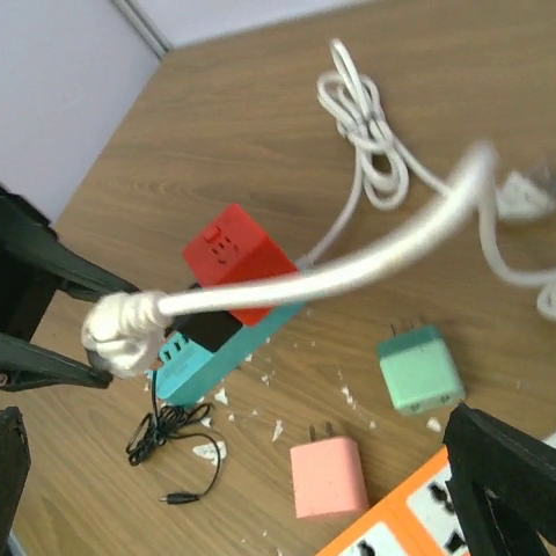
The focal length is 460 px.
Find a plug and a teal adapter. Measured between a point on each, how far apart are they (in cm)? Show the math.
Plug: pixel (326, 466), depth ≈ 27.7 cm
Teal adapter: pixel (418, 367), depth ≈ 27.5 cm
Offset across the image ≈ 8.3 cm
Depth offset = 27.7 - 27.5 = 0.2 cm
Straight-line distance = √(offset across the image² + depth offset²) = √(8.3² + 0.2²) = 8.3 cm
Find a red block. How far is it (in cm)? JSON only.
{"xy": [233, 251], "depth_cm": 32.2}
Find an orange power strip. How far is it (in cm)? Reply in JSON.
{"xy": [412, 521], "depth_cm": 23.4}
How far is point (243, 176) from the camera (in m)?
0.512
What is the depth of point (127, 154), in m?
0.711
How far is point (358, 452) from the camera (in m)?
0.288
